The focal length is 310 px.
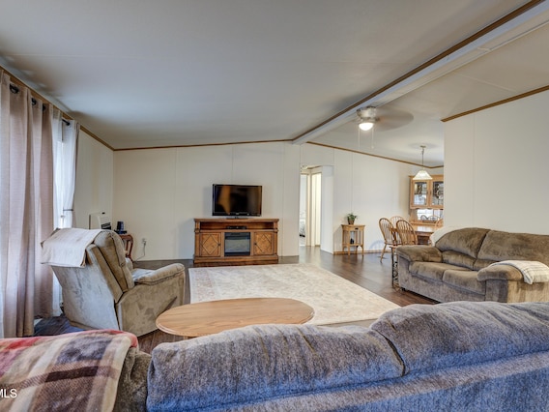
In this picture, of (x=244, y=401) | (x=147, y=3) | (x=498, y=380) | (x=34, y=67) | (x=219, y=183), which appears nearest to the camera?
(x=244, y=401)

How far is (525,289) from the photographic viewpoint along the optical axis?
9.94ft

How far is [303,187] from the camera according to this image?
32.7 ft

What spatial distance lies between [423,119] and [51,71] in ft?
15.6

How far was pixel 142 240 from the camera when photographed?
20.6 ft

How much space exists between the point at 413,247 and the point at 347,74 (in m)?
2.55

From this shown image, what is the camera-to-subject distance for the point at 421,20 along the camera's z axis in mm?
2210

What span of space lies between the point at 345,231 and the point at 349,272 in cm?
222

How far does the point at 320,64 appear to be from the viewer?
2.87m

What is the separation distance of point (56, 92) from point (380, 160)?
698 cm

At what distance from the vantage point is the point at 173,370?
582 millimetres

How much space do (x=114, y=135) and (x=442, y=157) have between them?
6.86 m

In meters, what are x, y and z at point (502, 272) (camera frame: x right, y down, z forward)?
(2.21, 0.64, 3.01)

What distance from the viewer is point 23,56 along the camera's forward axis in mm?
2301

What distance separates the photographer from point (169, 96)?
336 cm

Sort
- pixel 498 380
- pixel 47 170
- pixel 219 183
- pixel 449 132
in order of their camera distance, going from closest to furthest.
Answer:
pixel 498 380
pixel 47 170
pixel 449 132
pixel 219 183

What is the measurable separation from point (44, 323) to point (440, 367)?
11.9 feet

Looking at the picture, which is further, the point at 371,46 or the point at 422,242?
the point at 422,242

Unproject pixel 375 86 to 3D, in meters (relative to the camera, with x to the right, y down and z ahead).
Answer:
(1.17, -1.38, 3.60)

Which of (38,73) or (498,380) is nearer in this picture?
(498,380)

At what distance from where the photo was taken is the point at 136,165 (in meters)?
6.29

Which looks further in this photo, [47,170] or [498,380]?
[47,170]

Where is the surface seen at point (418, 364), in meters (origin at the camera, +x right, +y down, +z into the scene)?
(0.32, 0.35, 0.69)
